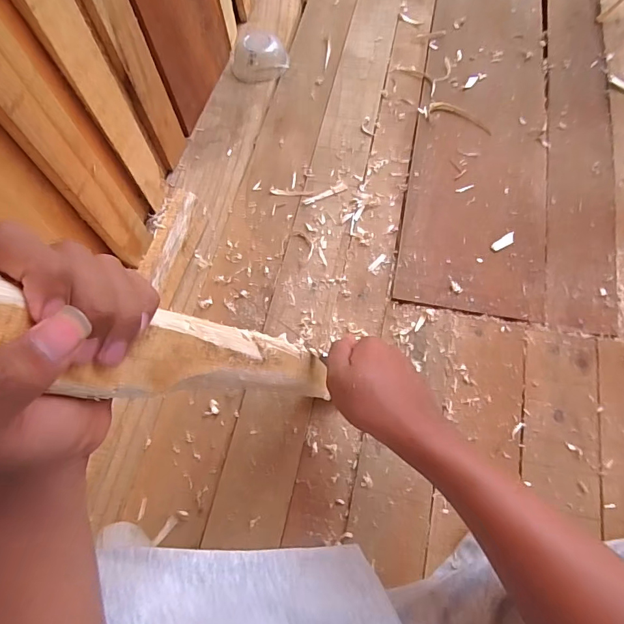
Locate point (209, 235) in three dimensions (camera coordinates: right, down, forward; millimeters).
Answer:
(-145, -108, 614)

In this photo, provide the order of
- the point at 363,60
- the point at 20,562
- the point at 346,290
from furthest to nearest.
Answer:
1. the point at 363,60
2. the point at 346,290
3. the point at 20,562

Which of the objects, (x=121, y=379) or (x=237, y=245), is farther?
(x=237, y=245)

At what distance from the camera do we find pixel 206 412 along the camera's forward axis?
20.46 inches

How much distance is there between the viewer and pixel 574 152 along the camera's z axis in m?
0.635

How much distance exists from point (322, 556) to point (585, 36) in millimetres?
901

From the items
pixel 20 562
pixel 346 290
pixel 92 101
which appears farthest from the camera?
pixel 346 290

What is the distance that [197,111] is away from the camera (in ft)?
2.318

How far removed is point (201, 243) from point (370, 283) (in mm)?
241

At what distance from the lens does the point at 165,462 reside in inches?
19.65

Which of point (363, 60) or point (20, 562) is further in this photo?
point (363, 60)

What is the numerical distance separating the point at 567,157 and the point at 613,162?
0.208 feet

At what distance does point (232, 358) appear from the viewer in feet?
0.981

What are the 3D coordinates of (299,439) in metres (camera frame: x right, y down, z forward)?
(-0.014, 0.148, 0.505)

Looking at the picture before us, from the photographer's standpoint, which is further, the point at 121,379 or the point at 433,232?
the point at 433,232

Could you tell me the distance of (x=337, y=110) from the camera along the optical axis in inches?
27.57

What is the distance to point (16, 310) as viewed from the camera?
162 millimetres

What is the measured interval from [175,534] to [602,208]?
681 millimetres

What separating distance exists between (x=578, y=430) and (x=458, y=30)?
0.683 metres

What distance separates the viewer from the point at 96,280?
188 mm

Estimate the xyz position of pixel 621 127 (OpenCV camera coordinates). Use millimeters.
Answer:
(463, -276, 652)

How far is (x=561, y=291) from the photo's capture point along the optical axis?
557mm

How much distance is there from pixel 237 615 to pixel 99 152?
47.7 centimetres
